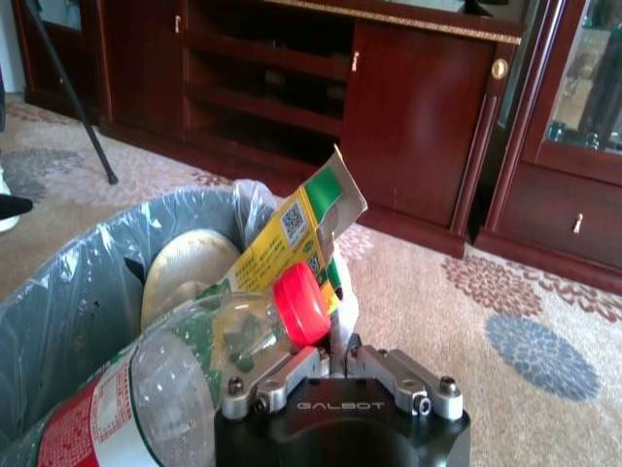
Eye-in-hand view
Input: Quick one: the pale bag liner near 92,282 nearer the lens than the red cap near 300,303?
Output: no
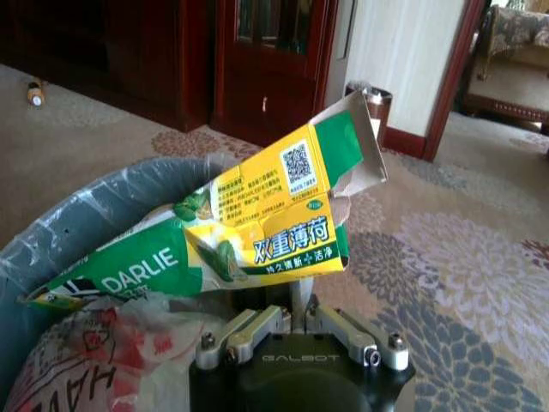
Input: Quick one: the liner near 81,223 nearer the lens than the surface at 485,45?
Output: yes
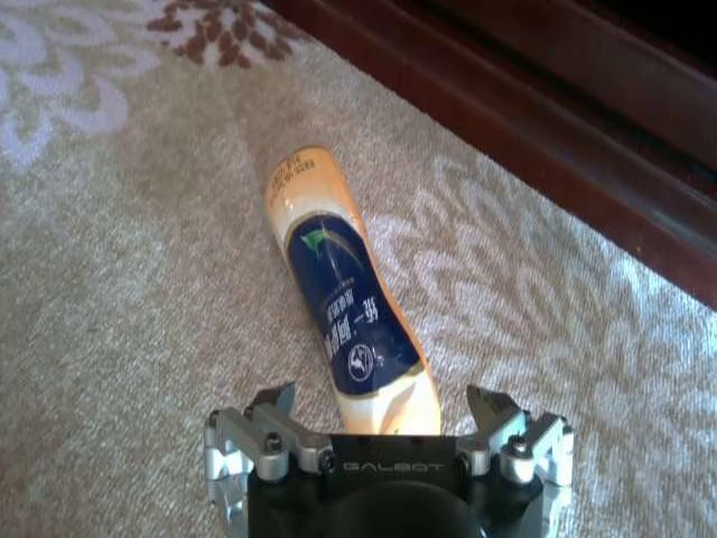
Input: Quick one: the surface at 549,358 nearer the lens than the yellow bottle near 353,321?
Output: no
